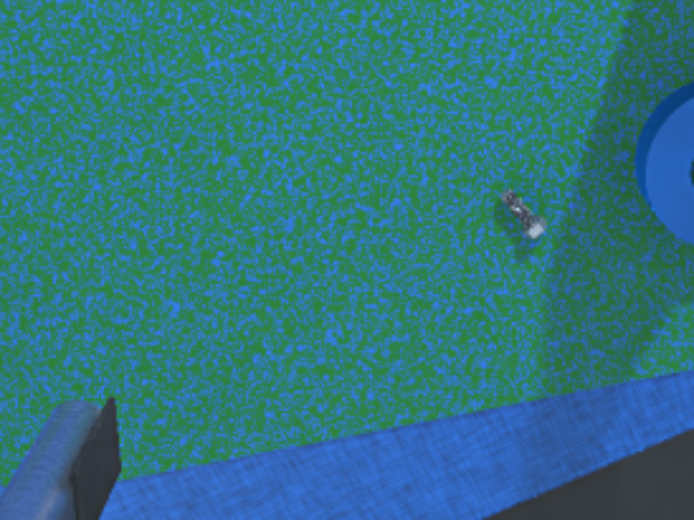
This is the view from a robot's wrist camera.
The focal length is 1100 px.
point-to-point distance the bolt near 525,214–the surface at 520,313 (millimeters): 48
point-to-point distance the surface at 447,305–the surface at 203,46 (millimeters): 149
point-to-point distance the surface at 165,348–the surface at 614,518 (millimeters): 1205
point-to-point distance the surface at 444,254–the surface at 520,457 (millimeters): 105
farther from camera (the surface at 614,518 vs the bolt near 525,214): surface at 614,518
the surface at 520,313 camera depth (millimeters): 476
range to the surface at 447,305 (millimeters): 476
